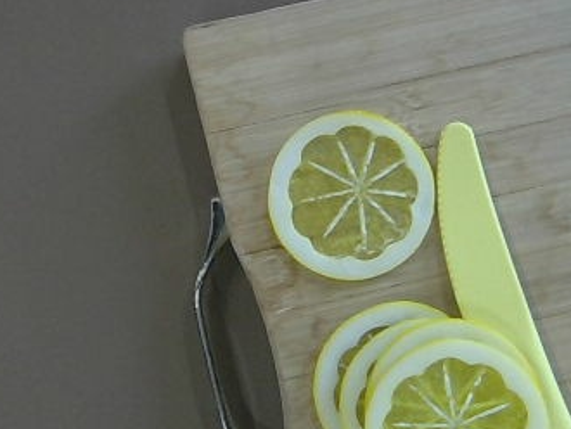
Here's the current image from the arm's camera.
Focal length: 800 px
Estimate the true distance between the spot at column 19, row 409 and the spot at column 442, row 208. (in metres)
The distance is about 0.166 metres.
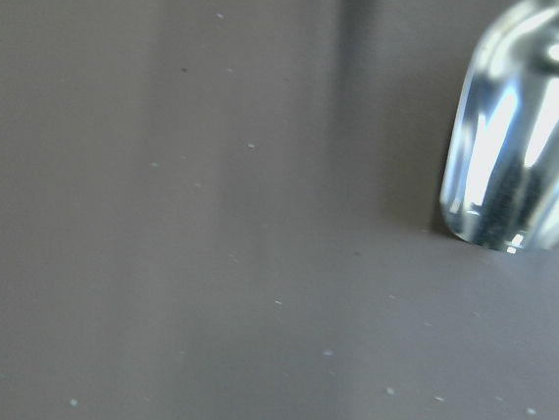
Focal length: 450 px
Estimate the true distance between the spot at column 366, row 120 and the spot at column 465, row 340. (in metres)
The distance is about 0.146 metres.
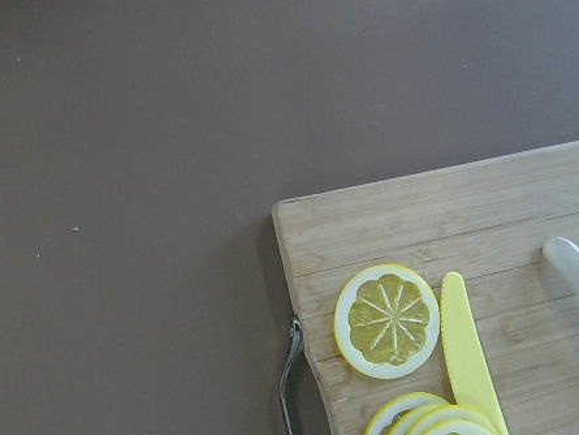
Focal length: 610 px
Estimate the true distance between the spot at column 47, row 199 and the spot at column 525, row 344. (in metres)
The distance is about 0.266 metres.
